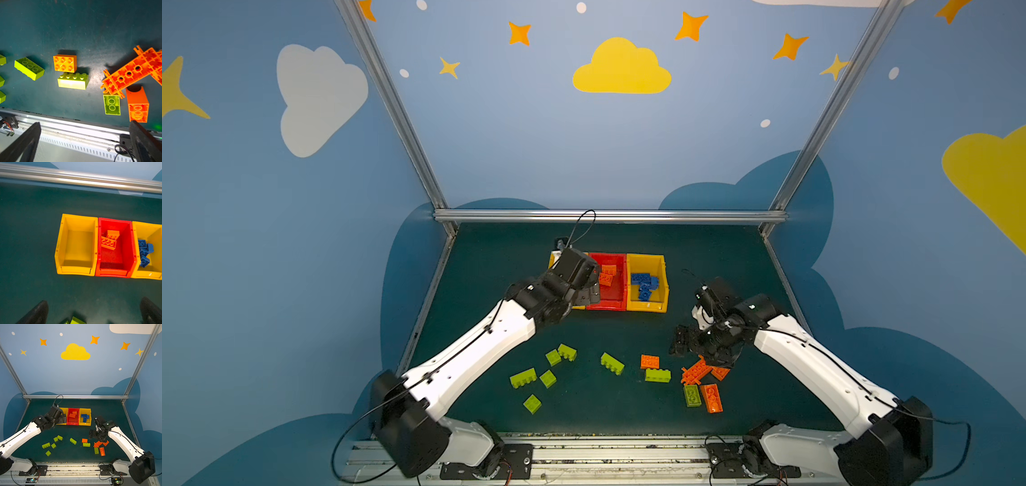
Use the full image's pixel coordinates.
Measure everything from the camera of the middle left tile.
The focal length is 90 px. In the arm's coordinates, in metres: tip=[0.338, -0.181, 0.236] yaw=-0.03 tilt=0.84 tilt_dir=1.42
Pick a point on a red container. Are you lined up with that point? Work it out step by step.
Red container: at (131, 246)
Where the gripper would land if lowered vertically: (82, 292)
Offset right in the picture ≈ 0.150 m
Offset up in the picture ≈ 0.129 m
Picture right, in the arm's axes = (cos(yaw), sin(yaw)) = (cos(-0.03), sin(-0.03)) = (1.000, -0.030)
Picture up, in the arm's axes = (-sin(yaw), cos(yaw)) = (0.030, 1.000)
Move = offset right × picture right + offset up × picture up = 0.150 × (1.000, -0.030) + 0.129 × (0.030, 1.000) = (0.154, 0.124) m
Goal = tip + move = (0.338, -0.181) + (0.154, 0.124) = (0.492, -0.057) m
Distance to move = √(0.154² + 0.124²) = 0.198 m
Lined up (within 0.02 m)? 0.198 ≥ 0.02, so no
